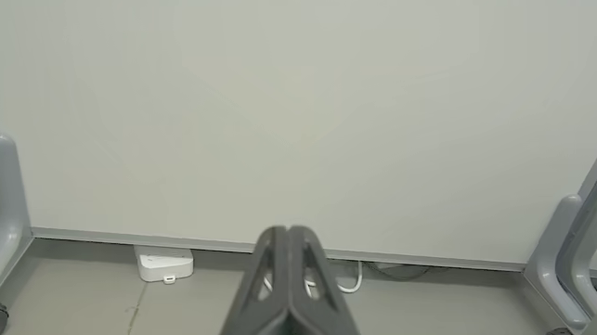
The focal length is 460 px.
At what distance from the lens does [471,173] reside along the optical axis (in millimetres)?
775

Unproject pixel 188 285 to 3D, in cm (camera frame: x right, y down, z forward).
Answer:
(-19.5, 21.1, 79.5)

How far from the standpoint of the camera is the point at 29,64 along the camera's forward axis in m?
0.637

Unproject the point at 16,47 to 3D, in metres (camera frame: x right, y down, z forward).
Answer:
(-0.384, -0.163, 0.626)

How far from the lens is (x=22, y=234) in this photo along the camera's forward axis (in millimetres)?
730

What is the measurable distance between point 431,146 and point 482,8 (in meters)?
0.213

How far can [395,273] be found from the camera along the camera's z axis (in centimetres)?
90.9

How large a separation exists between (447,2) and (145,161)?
19.75 inches

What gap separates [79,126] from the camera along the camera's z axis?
0.682 metres

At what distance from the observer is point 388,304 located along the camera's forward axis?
829 millimetres

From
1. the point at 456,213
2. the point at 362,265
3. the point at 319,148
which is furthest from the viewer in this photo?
the point at 362,265

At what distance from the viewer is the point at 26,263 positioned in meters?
0.784

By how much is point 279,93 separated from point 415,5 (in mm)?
226

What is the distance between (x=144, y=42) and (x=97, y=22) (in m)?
0.063

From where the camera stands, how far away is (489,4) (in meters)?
0.651

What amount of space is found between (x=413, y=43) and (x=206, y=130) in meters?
0.331

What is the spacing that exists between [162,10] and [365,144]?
13.93 inches

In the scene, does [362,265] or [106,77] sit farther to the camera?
[362,265]

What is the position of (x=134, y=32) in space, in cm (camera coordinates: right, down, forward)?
(-22.1, -18.3, 62.9)

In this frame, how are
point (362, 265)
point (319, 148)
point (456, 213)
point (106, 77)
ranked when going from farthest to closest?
point (362, 265), point (456, 213), point (319, 148), point (106, 77)

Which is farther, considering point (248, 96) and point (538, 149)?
point (538, 149)

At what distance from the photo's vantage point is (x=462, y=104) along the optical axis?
2.343ft
